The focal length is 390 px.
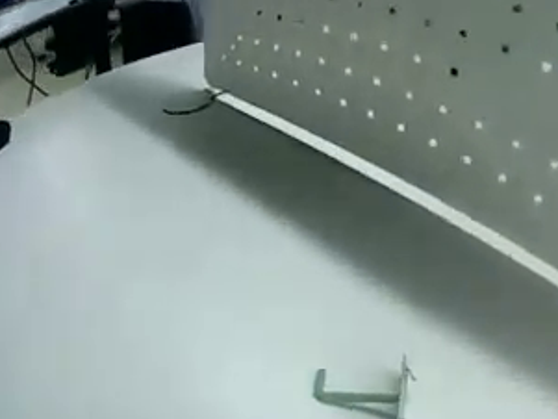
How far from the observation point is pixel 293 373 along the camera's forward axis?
0.559ft

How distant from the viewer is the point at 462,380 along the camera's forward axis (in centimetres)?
16.1

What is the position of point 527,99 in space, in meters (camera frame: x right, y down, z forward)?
(0.132, -0.066, 0.179)

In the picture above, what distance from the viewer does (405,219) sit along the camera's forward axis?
0.841ft

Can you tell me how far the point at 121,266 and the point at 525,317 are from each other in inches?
9.62

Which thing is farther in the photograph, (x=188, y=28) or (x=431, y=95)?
(x=188, y=28)

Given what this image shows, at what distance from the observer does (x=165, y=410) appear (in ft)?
0.512

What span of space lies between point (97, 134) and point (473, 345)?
0.371 m

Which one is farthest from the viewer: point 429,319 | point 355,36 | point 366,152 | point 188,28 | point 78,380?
point 188,28

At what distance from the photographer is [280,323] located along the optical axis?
19.3 cm

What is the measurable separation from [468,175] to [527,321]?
0.101 meters

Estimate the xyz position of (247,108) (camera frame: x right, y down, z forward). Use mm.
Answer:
(-35, -102, 390)

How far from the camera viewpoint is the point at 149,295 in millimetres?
208

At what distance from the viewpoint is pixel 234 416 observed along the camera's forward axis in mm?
154

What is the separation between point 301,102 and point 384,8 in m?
0.113

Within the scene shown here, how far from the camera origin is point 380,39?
237 millimetres

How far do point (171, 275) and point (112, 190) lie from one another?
0.360 ft

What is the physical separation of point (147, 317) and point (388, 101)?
7.95 inches

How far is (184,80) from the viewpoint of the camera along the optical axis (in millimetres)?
458

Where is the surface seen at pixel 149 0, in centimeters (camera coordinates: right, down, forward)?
(-93.7, -138.4, 226.1)

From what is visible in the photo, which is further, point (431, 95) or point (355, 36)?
point (355, 36)

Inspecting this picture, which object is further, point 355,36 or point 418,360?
point 355,36

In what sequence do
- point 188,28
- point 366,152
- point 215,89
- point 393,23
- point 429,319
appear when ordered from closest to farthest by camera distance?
point 429,319, point 393,23, point 366,152, point 215,89, point 188,28
